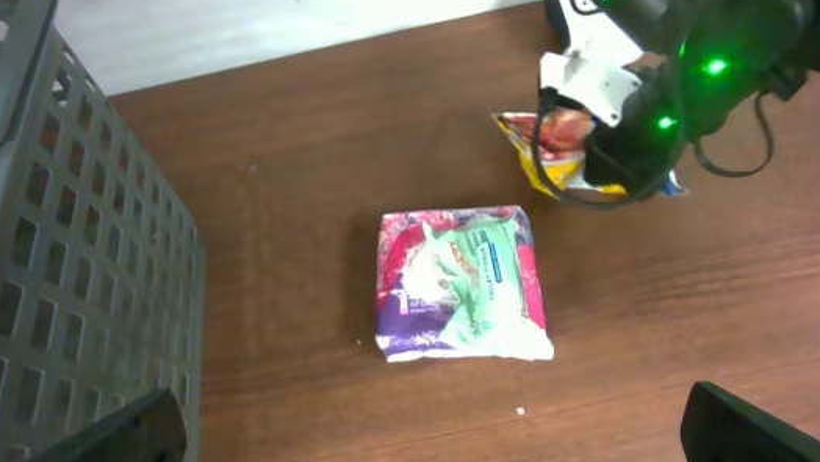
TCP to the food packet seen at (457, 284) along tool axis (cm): 26.9
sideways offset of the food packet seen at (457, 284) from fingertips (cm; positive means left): -1.7
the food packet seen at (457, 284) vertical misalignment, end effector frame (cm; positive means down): 13.5
